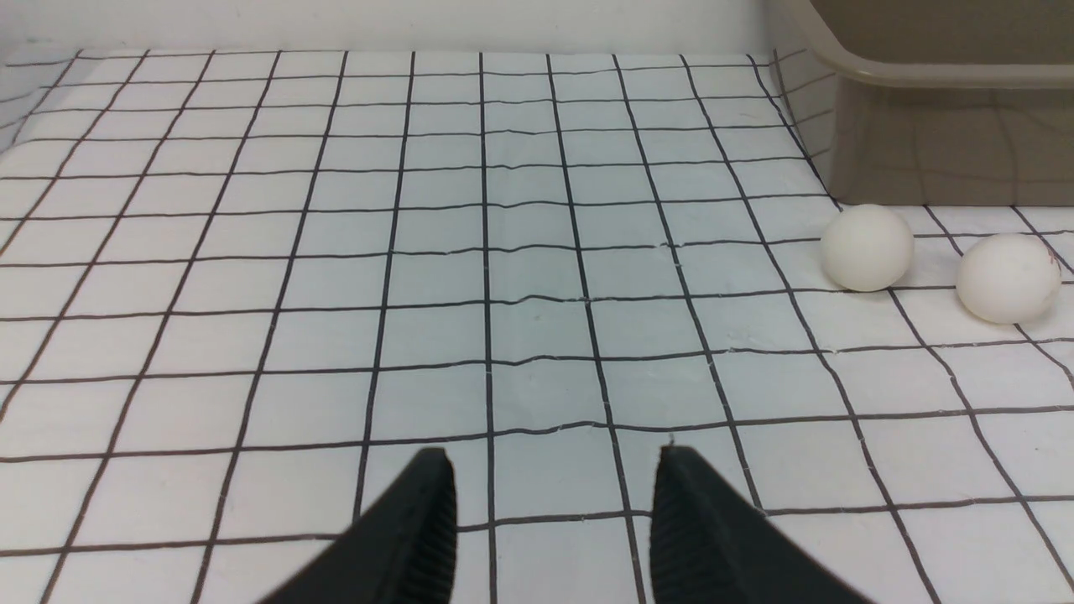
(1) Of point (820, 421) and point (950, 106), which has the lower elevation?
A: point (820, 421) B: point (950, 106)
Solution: A
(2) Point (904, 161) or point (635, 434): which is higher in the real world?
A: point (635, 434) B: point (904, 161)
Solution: B
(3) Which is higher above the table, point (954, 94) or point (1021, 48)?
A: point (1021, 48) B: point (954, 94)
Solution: B
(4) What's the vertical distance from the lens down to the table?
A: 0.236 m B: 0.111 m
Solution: A
